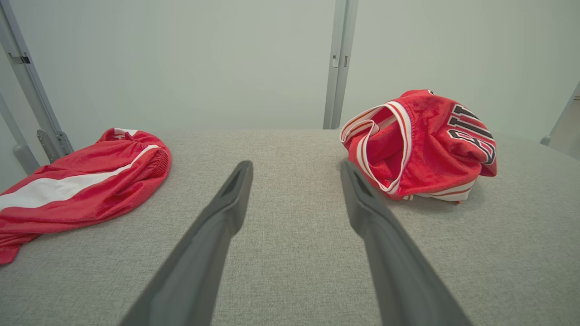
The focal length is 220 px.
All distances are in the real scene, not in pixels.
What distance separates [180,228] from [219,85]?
1.982 feet

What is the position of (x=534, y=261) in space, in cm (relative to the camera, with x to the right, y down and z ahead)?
(26.8, 11.5, 22.5)

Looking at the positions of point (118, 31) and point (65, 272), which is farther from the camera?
point (118, 31)

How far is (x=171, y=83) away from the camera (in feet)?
2.41

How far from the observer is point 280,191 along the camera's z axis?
306 mm

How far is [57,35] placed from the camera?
2.095 feet

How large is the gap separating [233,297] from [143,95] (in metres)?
0.79

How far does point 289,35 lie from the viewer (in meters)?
0.69

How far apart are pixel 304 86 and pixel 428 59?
43.7 cm

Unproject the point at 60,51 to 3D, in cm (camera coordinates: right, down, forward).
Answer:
(-72.9, -33.6, 66.1)

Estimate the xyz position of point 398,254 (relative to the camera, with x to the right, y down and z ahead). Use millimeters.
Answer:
(31, 28, 62)

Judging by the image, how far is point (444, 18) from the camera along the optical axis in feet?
2.26

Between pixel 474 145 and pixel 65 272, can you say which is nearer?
pixel 65 272

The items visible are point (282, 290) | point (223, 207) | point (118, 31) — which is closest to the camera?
point (223, 207)

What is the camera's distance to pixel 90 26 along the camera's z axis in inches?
25.04

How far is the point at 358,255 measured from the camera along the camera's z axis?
229 millimetres

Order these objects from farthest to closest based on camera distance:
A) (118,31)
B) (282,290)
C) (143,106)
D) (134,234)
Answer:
(143,106) → (118,31) → (134,234) → (282,290)

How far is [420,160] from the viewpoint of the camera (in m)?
0.28

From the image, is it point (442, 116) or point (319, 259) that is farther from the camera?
point (442, 116)

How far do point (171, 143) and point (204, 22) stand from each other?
44.3 centimetres

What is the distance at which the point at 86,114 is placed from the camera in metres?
0.77

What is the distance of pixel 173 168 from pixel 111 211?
0.368ft

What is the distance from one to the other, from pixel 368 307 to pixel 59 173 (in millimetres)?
407
